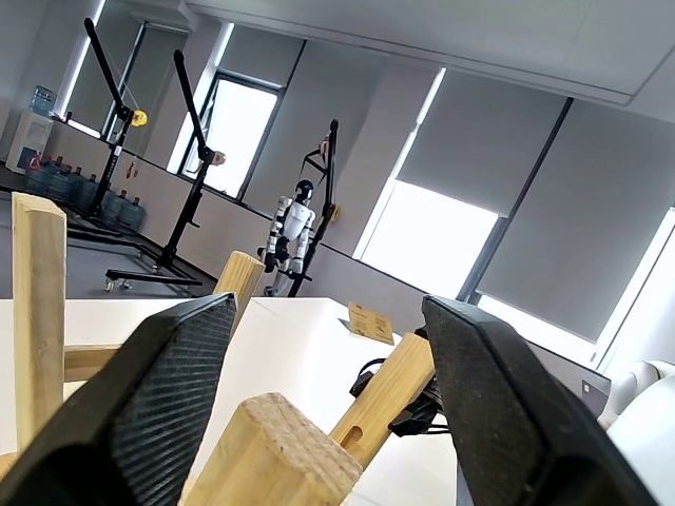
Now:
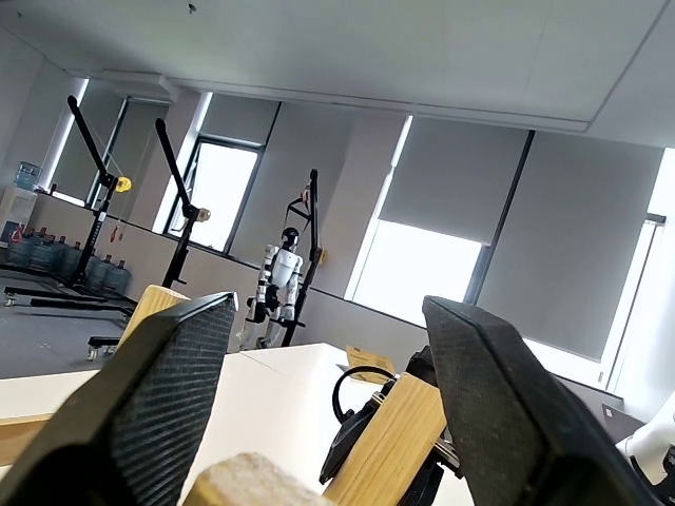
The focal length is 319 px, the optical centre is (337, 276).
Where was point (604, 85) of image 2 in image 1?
[654, 58]
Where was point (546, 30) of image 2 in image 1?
out of view
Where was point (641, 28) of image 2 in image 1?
out of view
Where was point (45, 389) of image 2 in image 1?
[79, 315]
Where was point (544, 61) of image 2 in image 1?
[595, 23]
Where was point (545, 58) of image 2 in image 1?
[597, 19]
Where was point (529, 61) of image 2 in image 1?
[579, 21]
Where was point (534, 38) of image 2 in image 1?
out of view
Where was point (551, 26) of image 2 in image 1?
out of view
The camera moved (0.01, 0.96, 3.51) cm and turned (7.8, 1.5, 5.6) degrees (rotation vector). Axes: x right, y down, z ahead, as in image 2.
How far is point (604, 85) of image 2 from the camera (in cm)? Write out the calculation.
In image 1: (654, 58)
Lens distortion: too large to triangulate
Depth ≈ 187.5 cm
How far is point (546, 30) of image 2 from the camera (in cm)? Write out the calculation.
In image 1: out of view, so can't triangulate
Depth ≈ 171.0 cm
